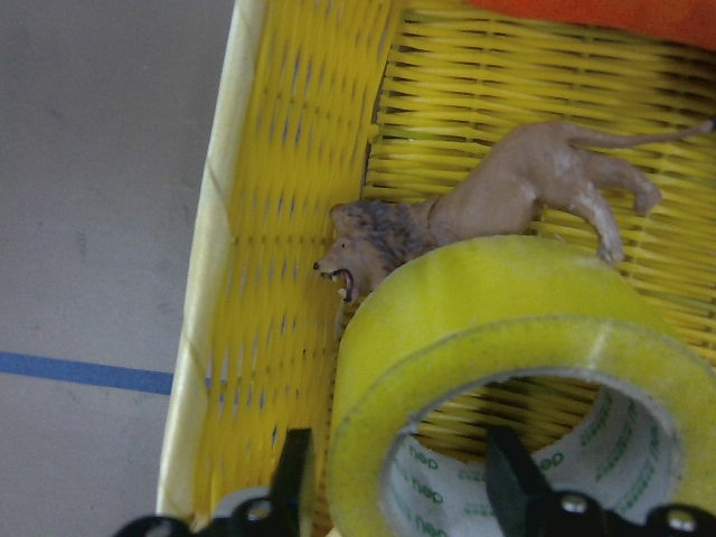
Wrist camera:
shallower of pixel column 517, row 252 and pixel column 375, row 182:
Pixel column 517, row 252
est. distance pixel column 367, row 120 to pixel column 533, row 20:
0.07 meters
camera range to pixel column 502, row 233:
0.17 meters
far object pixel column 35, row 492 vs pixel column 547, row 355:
Pixel column 35, row 492
